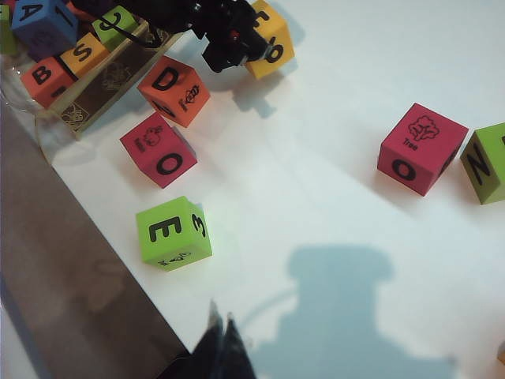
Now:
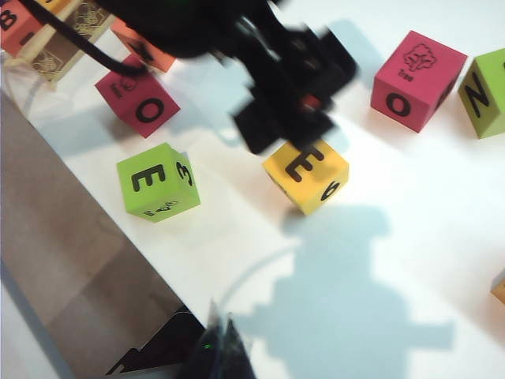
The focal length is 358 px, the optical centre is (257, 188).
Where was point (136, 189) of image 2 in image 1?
[153, 239]
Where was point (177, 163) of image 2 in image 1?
[193, 215]
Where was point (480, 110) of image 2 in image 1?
[482, 178]
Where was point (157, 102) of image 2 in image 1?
[176, 156]
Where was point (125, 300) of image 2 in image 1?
[125, 343]
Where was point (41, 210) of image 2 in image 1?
[48, 246]
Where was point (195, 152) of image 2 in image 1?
[209, 204]
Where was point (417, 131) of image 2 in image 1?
[422, 194]
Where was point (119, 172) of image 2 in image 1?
[138, 223]
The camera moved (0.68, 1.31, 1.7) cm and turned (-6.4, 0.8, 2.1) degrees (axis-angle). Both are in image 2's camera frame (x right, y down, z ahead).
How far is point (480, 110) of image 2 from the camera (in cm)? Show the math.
Match in image 1: (482, 178)
Lens distortion: small
Without the rotation = (482, 178) rotated by (6.4, -0.8, -2.1) degrees = (476, 130)
Disparity in y = 130 − 110 = 20 px
Pixels from centre = 130 − 188 = -58 px
Depth = (focal length × move down − pixels from centre × move ahead) ÷ disparity = (358 × 1.31 − (-58) × 1.7) ÷ 20 = (468.98 − (-98.6)) ÷ 20 = 567.58 ÷ 20 = 28.4 cm
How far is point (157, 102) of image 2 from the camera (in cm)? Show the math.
Match in image 1: (176, 156)
Lens distortion: small
Without the rotation = (176, 156) rotated by (6.4, -0.8, -2.1) degrees = (167, 118)
Disparity in y = 118 − 102 = 16 px
Pixels from centre = 118 − 188 = -70 px
Depth = (focal length × move down − pixels from centre × move ahead) ÷ disparity = (358 × 1.31 − (-70) × 1.7) ÷ 16 = (468.98 − (-119)) ÷ 16 = 587.98 ÷ 16 = 36.7 cm
